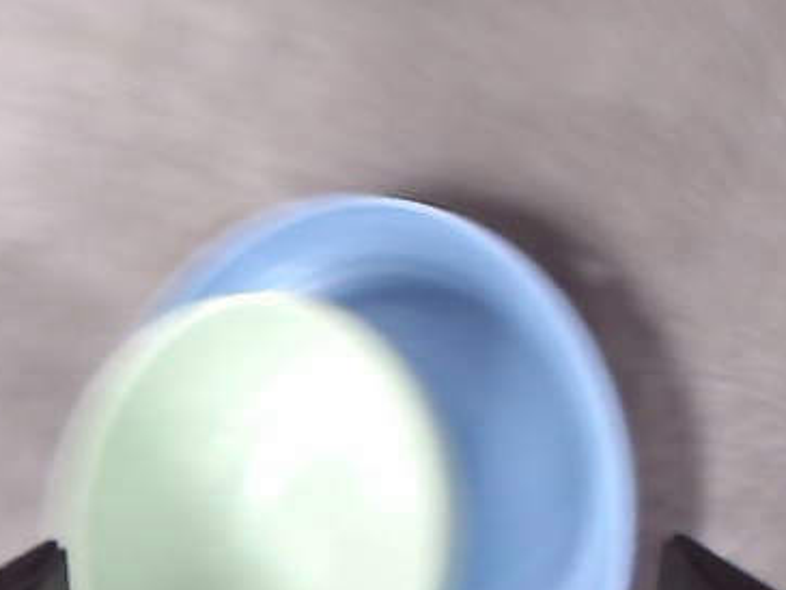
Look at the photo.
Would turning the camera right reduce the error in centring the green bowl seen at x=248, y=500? No
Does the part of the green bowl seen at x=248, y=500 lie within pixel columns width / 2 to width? No
